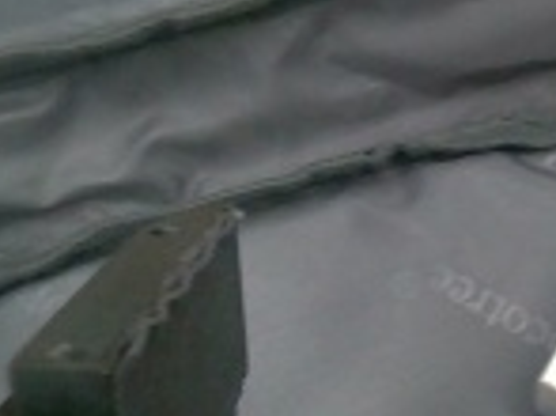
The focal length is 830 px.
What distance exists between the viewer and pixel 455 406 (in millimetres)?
153

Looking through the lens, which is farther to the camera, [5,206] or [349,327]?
[5,206]

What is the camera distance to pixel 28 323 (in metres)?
0.18

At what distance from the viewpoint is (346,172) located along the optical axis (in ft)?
0.60

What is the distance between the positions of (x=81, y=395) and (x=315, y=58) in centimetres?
12.5

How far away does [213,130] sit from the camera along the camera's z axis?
18.8cm

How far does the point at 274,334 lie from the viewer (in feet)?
0.55

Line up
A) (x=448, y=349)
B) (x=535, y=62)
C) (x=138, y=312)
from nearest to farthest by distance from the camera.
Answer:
(x=138, y=312) → (x=448, y=349) → (x=535, y=62)

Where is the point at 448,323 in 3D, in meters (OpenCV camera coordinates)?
(0.034, 0.023, 0.162)

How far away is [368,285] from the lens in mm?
170

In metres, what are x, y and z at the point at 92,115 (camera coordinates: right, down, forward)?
(-0.038, -0.020, 0.187)

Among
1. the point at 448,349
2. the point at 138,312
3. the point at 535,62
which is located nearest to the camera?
the point at 138,312

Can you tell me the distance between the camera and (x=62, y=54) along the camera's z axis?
17.8 cm

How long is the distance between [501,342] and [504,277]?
14 millimetres

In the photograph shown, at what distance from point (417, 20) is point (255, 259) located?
0.06m

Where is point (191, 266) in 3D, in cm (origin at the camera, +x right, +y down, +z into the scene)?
(-0.9, 0.6, 9.0)

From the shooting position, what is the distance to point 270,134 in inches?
7.41

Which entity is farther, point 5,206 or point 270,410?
point 5,206

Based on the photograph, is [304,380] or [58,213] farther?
[58,213]

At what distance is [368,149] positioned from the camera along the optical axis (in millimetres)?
183

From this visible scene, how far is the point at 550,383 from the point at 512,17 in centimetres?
8.4

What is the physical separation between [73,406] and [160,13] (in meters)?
0.12

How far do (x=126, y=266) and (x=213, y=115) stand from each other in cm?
9.9
